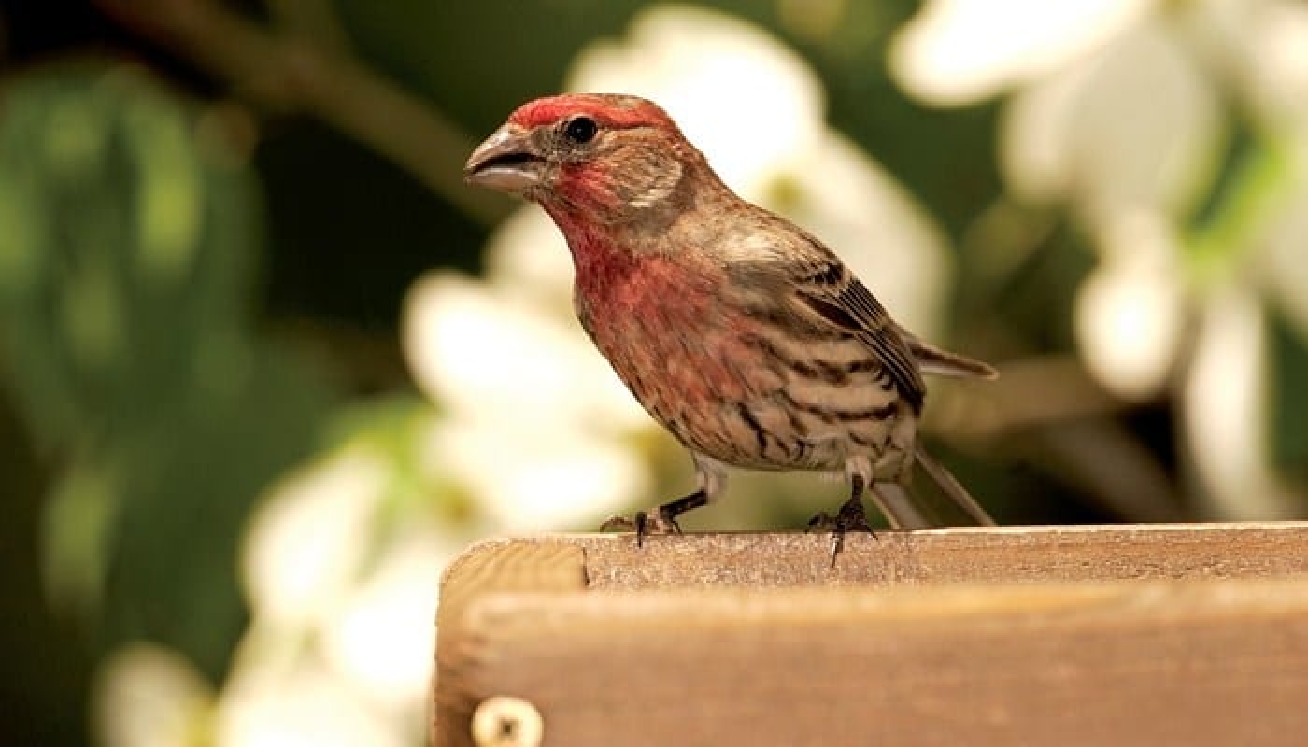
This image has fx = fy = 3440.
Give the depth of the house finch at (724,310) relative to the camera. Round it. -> 26 inches.
